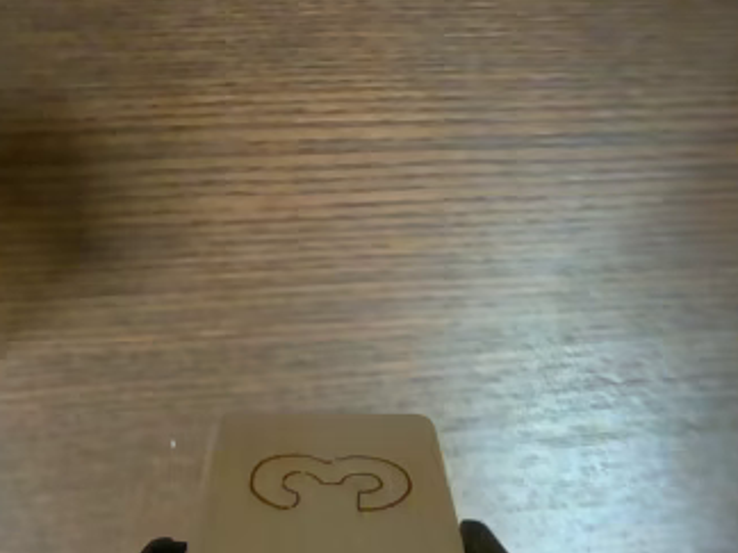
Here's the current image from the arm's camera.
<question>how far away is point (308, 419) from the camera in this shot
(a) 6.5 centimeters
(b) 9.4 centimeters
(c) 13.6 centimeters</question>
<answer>(b) 9.4 centimeters</answer>
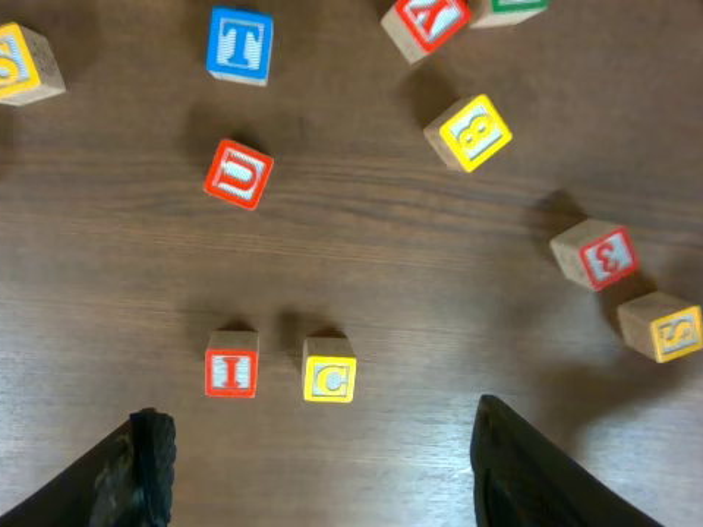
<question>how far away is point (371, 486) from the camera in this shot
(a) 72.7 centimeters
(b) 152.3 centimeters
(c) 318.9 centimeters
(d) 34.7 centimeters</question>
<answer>(d) 34.7 centimeters</answer>
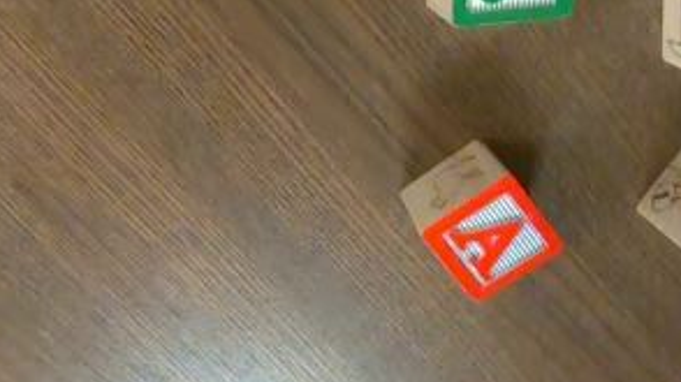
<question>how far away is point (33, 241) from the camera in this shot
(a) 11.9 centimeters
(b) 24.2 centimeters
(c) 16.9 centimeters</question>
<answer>(b) 24.2 centimeters</answer>
